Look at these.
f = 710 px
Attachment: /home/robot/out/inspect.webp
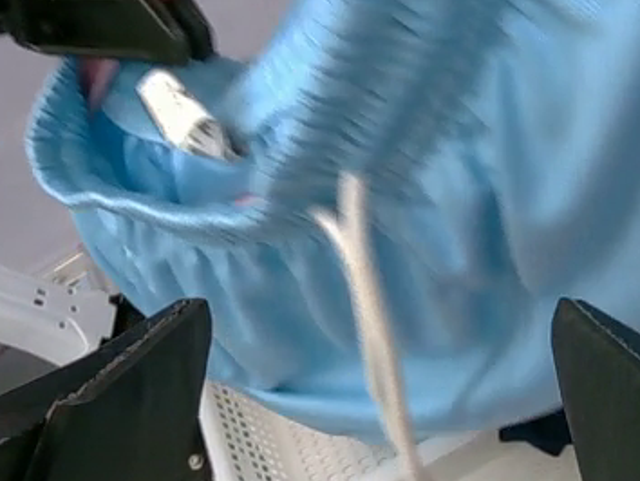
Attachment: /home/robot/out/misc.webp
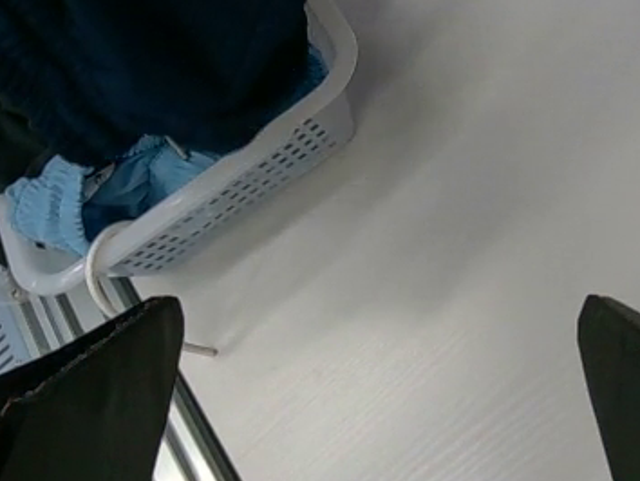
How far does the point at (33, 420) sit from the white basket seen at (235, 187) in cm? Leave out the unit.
37.6
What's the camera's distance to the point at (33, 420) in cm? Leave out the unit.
9.2
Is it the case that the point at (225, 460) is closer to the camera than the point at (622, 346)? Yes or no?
no
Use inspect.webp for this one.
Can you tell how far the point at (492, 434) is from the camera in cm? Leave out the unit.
62.5
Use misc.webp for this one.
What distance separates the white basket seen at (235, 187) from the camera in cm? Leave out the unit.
46.4
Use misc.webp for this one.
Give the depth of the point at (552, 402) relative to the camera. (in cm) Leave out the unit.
40.1
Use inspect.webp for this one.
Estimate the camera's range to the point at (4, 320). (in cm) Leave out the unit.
59.4
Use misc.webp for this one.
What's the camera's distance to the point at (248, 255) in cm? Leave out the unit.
52.4
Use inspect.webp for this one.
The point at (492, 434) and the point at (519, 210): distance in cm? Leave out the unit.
48.0
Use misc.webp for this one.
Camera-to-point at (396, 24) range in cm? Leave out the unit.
53.8
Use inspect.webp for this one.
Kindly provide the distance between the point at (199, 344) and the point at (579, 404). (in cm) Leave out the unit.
7.4
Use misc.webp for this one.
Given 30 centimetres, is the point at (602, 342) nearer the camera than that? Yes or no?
yes
